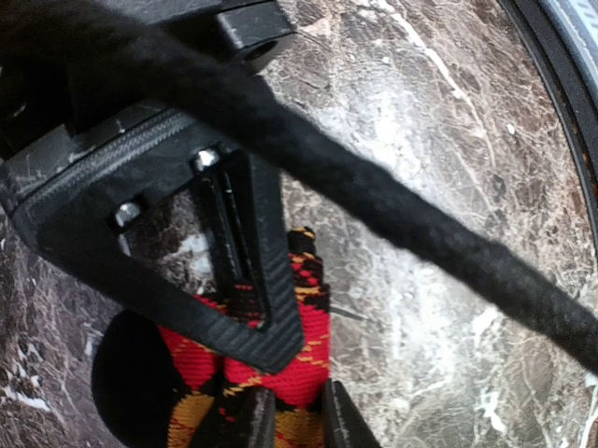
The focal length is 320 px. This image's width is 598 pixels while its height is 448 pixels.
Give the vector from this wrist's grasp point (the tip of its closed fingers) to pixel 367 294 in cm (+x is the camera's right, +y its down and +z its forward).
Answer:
(2.7, -2.7, 2.7)

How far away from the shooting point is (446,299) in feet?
0.39

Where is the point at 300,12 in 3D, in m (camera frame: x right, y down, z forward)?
(0.005, -0.109, 0.140)

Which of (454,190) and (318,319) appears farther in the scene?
(454,190)

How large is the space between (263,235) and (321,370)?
0.05 metres

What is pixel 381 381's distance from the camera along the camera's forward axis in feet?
0.37

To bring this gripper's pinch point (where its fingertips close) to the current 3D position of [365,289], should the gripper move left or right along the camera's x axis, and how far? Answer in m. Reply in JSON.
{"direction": "right", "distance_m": 0.026}

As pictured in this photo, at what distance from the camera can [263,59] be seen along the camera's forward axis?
0.06 m

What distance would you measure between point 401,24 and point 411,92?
0.145 ft

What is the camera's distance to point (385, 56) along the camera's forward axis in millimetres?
134

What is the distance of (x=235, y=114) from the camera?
6.8 cm

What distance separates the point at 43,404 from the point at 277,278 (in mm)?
151

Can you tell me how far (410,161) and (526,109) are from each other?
3.19 inches

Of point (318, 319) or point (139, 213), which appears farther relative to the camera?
point (318, 319)

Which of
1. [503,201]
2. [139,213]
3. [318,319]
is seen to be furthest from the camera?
[503,201]

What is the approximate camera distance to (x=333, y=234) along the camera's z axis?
0.12 meters

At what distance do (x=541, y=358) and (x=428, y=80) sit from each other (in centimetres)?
14.5

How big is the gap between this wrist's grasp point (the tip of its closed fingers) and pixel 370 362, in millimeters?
37

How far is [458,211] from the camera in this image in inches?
4.84

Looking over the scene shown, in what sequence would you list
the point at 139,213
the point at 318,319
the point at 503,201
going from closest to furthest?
the point at 139,213
the point at 318,319
the point at 503,201

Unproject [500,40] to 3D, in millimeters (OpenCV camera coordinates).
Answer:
(120, -106, 136)

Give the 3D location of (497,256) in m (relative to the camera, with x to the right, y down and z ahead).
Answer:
(0.090, 0.013, 0.119)

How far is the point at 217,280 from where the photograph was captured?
0.398ft

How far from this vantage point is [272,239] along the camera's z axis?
85 mm

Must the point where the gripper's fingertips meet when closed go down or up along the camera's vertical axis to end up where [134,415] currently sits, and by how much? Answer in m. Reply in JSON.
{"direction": "down", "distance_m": 0.027}

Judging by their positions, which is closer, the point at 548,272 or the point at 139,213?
the point at 139,213

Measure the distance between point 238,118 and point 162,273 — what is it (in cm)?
8.0
